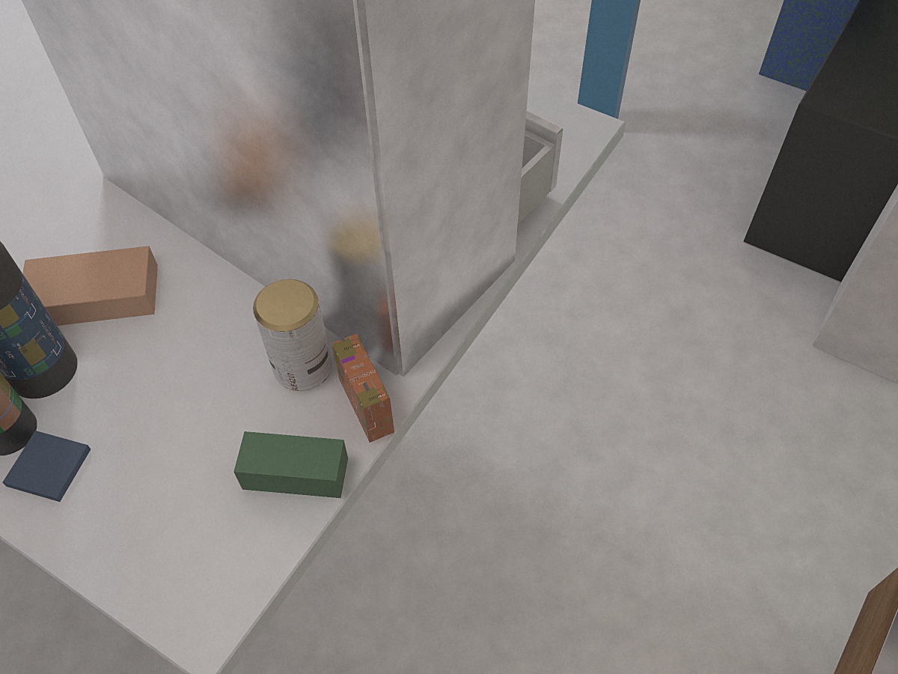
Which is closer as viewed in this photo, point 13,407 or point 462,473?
point 13,407

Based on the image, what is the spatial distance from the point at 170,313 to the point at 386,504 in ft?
2.616

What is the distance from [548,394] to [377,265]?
1.079m

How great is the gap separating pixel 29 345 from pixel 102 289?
0.126 m

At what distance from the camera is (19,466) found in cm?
89.6

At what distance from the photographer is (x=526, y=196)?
1.047m

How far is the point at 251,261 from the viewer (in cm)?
101.3

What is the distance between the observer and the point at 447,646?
1.544 m

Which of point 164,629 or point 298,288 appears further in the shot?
point 298,288

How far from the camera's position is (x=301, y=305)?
0.869 metres

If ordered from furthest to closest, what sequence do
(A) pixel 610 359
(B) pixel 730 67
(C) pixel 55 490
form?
1. (B) pixel 730 67
2. (A) pixel 610 359
3. (C) pixel 55 490

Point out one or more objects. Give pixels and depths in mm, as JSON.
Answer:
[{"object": "tile", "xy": [47, 466], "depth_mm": 895}, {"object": "box", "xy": [363, 387], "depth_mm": 871}]

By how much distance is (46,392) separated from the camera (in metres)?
0.949

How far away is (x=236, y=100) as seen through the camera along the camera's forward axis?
0.775 metres

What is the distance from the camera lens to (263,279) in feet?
3.369

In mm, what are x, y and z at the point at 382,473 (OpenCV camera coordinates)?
(-133, 275, 1739)

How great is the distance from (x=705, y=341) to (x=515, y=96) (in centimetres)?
121.7

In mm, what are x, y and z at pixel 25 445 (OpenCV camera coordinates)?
(-451, 116, 919)
